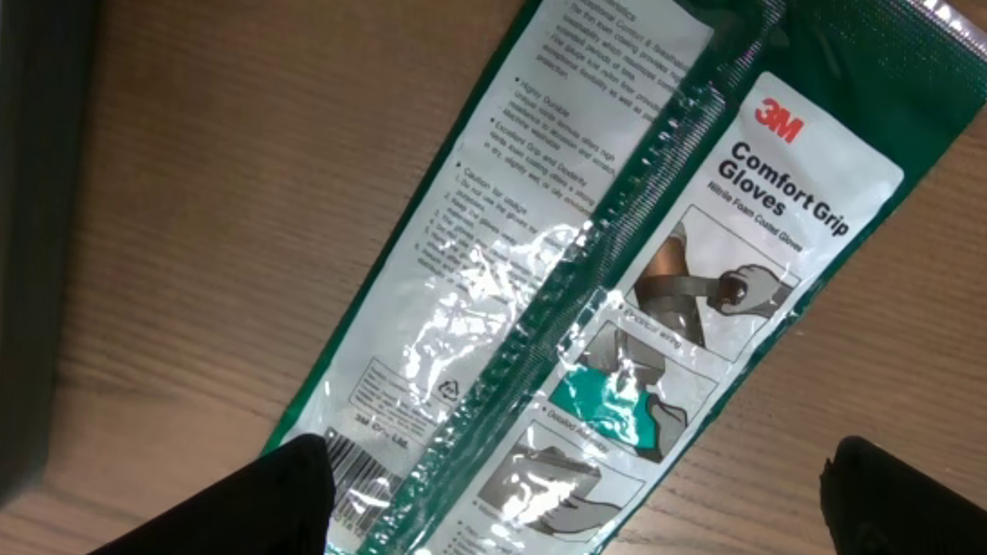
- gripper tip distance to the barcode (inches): 6.3
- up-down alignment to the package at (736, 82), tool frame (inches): up by 1.7
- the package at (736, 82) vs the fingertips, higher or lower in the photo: higher
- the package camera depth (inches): 7.0
